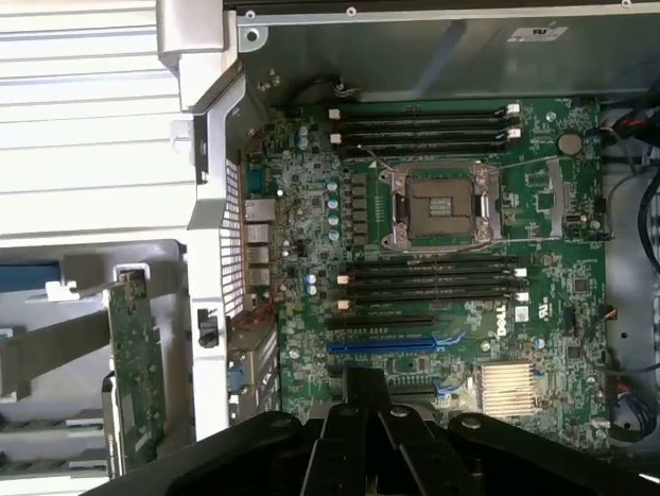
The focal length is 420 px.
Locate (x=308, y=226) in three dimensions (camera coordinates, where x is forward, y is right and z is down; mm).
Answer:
(359, -19, -18)

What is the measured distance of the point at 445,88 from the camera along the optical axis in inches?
13.32

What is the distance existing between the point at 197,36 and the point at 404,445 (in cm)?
20.6

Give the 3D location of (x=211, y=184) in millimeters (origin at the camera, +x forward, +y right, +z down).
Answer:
(224, -63, -34)

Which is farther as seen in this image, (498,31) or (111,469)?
(111,469)

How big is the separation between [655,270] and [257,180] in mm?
347

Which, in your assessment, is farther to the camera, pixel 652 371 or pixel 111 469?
pixel 652 371

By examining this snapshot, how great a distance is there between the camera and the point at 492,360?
35.9cm

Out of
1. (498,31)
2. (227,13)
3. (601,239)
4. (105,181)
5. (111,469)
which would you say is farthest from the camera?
(105,181)

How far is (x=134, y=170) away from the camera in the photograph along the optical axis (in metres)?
0.385

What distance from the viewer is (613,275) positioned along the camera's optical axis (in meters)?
0.355

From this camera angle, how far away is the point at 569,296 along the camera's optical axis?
1.169ft

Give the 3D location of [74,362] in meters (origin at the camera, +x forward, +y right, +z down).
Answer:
(0.371, -0.229, 0.103)

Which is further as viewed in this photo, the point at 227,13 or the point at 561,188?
the point at 561,188

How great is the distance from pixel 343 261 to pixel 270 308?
73 millimetres

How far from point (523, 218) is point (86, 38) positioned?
42.6 centimetres

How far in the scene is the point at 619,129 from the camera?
355mm

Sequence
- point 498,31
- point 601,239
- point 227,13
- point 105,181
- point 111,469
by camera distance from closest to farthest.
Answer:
point 227,13, point 498,31, point 111,469, point 601,239, point 105,181

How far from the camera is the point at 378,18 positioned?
20.9cm

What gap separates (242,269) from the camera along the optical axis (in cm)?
32.1

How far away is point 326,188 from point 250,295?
0.110 m

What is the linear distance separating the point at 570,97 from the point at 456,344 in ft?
0.772

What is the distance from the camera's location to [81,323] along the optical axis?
328mm
